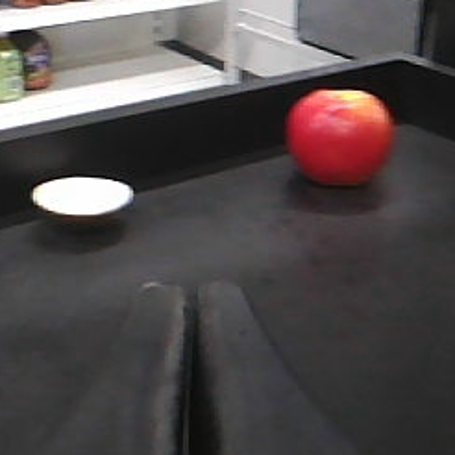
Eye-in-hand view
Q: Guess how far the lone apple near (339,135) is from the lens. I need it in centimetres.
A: 82.7
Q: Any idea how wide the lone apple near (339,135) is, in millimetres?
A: 96
